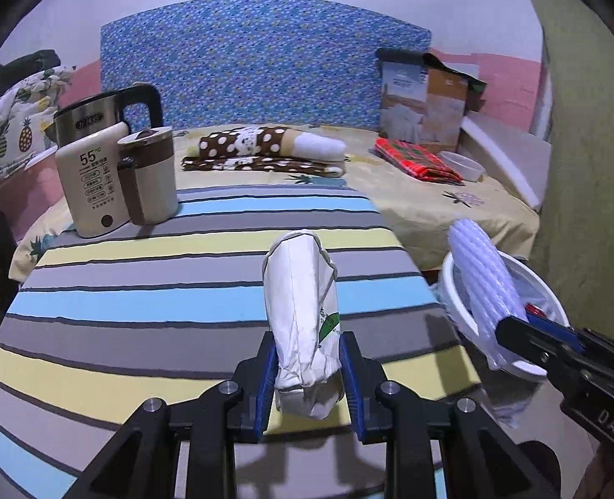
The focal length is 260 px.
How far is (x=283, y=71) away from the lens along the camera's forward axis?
3.766ft

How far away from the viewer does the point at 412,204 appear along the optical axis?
2.107 feet

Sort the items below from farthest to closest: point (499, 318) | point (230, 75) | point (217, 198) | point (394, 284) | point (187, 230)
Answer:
point (230, 75) → point (217, 198) → point (187, 230) → point (394, 284) → point (499, 318)

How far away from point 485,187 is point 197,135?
1.347m

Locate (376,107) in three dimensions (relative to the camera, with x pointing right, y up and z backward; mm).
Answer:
(418, 878, -1362)

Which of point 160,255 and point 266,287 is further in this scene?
point 160,255

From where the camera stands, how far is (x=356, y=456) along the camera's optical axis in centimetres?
12.9

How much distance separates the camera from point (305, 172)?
0.740 metres

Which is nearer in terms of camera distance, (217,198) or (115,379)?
(115,379)

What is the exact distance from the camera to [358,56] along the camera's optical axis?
115.1cm

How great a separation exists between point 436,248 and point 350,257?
479mm

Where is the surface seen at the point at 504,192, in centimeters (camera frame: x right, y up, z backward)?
(88.9, 28.0, -89.0)

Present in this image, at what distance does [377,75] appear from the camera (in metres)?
1.234

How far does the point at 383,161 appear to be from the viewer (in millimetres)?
954

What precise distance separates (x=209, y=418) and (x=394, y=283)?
253 millimetres

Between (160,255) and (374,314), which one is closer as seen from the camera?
(374,314)

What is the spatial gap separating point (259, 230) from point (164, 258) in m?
0.130

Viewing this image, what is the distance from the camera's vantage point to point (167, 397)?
150mm

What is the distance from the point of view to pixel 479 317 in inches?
5.14

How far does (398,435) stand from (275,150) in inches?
30.31

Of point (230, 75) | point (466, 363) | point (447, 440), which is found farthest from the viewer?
point (230, 75)

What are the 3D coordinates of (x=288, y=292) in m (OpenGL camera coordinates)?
(-0.009, -0.020, -0.118)

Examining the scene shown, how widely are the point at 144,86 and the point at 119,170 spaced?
0.174m
